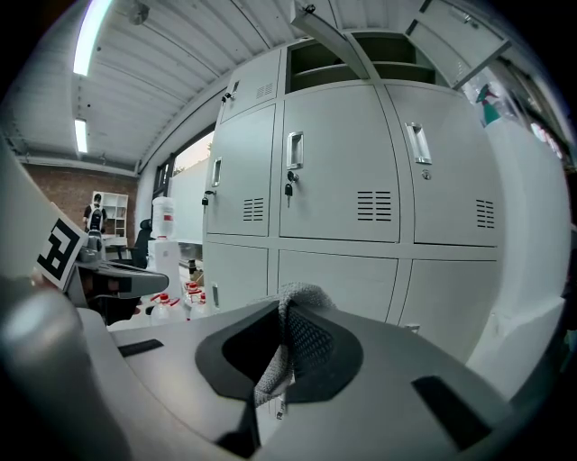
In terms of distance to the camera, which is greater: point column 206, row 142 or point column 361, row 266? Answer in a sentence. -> Of point column 206, row 142 and point column 361, row 266, the one sitting further away is point column 206, row 142.
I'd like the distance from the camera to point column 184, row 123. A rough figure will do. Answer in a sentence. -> In this image, the depth of point column 184, row 123 is roughly 64 in.
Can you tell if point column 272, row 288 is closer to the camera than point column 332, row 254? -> no
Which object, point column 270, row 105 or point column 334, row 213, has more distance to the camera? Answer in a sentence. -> As for point column 270, row 105 and point column 334, row 213, the farther away is point column 270, row 105.
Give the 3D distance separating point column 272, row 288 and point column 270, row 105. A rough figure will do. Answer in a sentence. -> As the crow flies, point column 272, row 288 to point column 270, row 105 is 22 in.
